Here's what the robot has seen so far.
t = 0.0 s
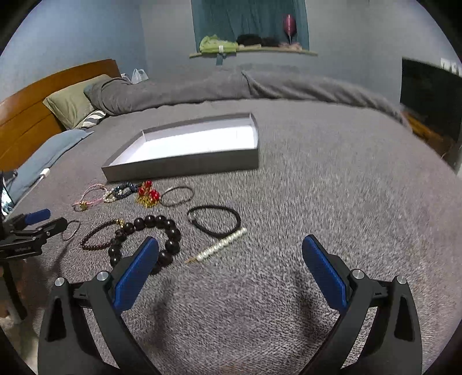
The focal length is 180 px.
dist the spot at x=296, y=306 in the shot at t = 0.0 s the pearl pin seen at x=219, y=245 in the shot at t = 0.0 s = 8.7 centimetres.
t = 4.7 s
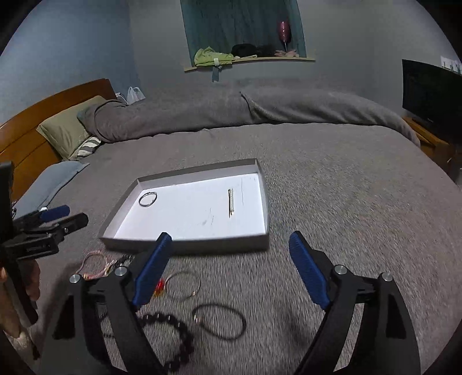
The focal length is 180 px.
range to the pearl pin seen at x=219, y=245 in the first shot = 15.9 centimetres.
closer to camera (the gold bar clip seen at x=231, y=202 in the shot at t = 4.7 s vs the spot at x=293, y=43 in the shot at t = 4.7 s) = The gold bar clip seen at x=231, y=202 in the shot at t = 4.7 s.
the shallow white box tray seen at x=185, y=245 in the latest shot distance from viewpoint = 22.3 centimetres.
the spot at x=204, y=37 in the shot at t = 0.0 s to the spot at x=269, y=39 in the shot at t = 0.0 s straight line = 87.5 centimetres.
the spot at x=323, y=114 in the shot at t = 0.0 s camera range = 45.9 centimetres.
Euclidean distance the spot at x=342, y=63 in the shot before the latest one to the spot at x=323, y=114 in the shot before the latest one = 209.9 centimetres.
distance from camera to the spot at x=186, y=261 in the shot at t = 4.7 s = 22.8 centimetres.
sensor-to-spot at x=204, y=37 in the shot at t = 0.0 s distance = 168.5 centimetres.
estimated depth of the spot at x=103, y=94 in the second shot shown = 121.7 centimetres.
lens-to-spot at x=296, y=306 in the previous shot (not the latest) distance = 10.6 centimetres.
